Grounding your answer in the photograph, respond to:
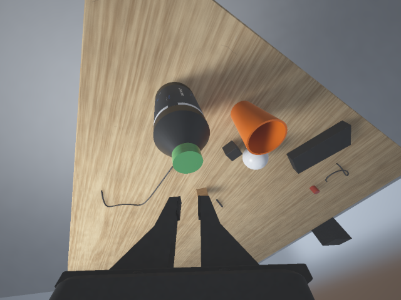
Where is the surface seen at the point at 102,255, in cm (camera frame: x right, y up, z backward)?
(-36.1, -39.1, -56.7)

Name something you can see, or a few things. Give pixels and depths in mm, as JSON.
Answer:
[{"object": "bottle", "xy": [180, 127], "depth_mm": 159}, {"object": "block", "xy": [232, 150], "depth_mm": 327}, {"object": "box", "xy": [321, 146], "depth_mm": 388}, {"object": "cup", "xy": [263, 135], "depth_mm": 274}, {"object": "ball", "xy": [254, 160], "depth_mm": 329}, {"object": "cap", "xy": [314, 189], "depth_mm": 551}]

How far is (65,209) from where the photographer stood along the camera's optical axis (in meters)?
1.59

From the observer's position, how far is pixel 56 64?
85.4cm

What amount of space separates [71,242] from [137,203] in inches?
10.60

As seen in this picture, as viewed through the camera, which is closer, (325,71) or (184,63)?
(184,63)

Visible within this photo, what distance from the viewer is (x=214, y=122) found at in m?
0.31

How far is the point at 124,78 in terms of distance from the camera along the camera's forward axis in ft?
0.74

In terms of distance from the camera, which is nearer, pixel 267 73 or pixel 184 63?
pixel 184 63

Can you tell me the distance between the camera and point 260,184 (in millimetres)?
484

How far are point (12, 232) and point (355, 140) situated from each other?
2.87m

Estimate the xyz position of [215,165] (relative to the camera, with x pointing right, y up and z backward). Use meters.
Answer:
(0.038, -0.038, -0.386)

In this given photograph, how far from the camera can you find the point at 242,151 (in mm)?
375

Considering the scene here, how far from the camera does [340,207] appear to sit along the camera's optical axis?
766 millimetres

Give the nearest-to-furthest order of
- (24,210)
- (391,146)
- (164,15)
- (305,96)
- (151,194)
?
(164,15) < (305,96) < (151,194) < (391,146) < (24,210)

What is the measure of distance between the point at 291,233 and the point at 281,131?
35.21 inches

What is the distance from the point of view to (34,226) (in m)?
1.66

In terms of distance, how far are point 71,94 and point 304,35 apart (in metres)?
1.55
